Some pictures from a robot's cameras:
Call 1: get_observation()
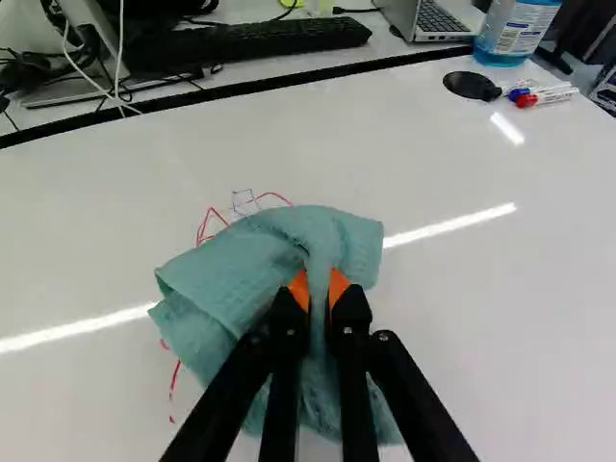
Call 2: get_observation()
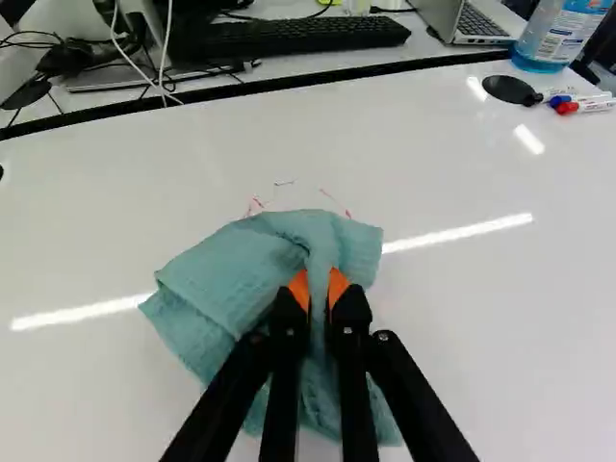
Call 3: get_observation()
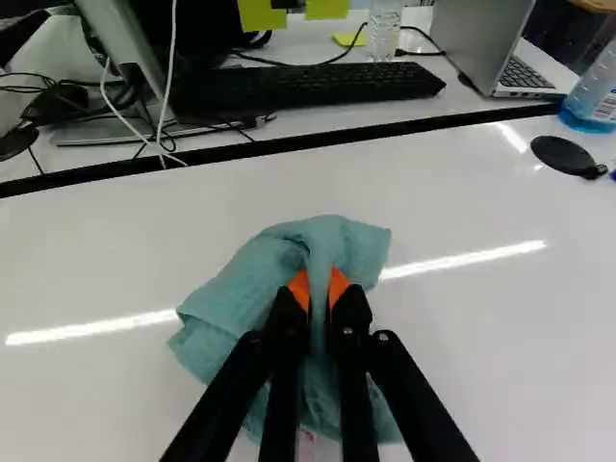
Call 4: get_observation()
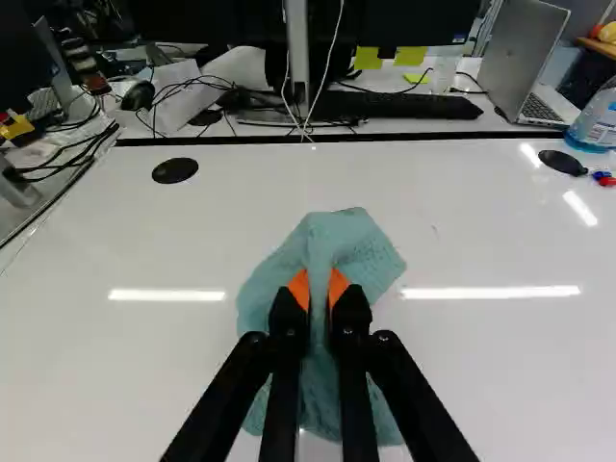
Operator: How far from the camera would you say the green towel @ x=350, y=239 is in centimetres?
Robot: About 18.9 centimetres.
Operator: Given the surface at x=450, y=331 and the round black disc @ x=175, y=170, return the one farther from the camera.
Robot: The round black disc @ x=175, y=170 is further away.
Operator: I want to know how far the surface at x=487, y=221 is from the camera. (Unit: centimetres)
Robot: 38.5 centimetres or so.
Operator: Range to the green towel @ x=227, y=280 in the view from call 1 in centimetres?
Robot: Looks like 18.0 centimetres.
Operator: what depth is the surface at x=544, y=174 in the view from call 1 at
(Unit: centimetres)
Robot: Close to 28.6 centimetres.
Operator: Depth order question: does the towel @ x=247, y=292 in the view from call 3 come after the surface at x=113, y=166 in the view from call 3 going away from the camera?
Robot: no
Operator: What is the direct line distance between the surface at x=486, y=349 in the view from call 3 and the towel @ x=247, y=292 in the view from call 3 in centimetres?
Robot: Straight line: 20.0 centimetres.
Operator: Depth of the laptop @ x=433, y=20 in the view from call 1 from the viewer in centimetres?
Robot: Estimated at 46.2 centimetres.
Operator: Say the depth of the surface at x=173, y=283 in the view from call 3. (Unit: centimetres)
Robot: Maybe 22.1 centimetres.
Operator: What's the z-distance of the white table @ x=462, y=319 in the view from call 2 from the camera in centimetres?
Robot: Roughly 20.2 centimetres from the viewpoint.
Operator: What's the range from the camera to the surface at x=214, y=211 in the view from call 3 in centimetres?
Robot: It's about 27.0 centimetres away.
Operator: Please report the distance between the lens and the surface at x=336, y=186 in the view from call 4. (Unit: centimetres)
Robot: Its depth is about 43.8 centimetres.
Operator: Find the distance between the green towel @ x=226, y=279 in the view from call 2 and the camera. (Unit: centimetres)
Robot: That's 17.1 centimetres.
